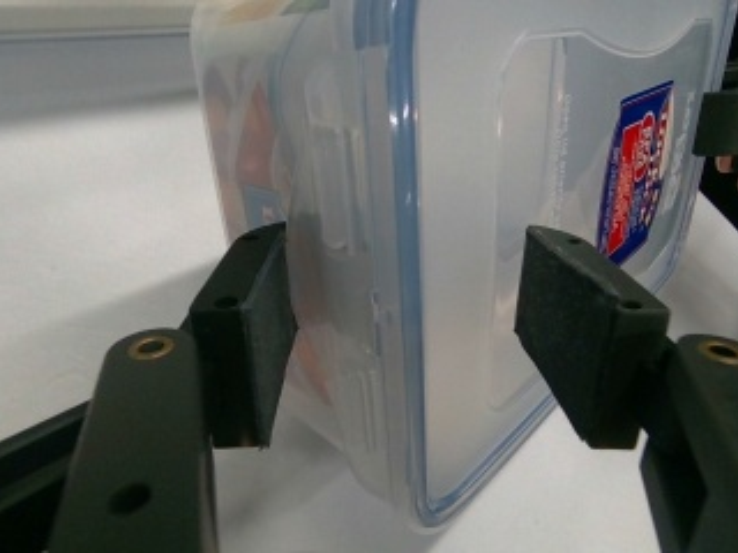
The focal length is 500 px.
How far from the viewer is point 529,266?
105 mm

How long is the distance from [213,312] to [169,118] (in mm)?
154

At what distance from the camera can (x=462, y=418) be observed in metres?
0.128

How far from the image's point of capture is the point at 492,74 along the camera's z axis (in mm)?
101

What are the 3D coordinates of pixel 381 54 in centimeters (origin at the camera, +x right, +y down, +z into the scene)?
(0.2, -3.6, 8.2)

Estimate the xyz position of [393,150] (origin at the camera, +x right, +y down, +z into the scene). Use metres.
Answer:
(0.004, -0.022, 0.086)

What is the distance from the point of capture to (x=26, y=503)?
62mm

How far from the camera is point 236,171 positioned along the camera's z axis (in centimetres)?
13.1

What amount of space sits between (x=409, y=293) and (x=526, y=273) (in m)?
0.028

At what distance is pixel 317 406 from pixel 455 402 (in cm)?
4.3

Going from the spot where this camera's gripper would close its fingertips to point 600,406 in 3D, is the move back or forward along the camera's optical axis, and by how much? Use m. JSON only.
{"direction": "back", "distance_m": 0.027}

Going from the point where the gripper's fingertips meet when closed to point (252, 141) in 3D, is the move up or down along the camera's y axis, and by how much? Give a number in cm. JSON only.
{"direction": "up", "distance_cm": 2.7}

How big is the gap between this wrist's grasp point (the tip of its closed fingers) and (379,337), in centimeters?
1.9

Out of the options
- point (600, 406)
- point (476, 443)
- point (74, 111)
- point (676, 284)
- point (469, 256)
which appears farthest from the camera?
point (676, 284)

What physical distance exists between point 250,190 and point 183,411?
78 millimetres

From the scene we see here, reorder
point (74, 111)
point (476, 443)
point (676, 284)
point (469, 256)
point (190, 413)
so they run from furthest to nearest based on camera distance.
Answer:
point (676, 284) > point (74, 111) > point (476, 443) > point (469, 256) > point (190, 413)

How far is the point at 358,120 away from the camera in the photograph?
0.290 feet

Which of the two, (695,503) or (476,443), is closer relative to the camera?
(695,503)

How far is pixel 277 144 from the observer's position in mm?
107

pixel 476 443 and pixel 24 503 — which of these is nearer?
pixel 24 503

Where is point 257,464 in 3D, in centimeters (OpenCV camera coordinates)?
(-3.3, 5.5, 14.6)

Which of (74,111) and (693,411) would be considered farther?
(74,111)

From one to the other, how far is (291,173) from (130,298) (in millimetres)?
81

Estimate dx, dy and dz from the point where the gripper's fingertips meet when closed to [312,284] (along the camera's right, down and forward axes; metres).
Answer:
(-0.019, 0.006, 0.007)

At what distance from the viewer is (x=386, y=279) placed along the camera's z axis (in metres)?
0.096

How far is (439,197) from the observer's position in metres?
0.100

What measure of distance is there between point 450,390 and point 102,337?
10.1 centimetres
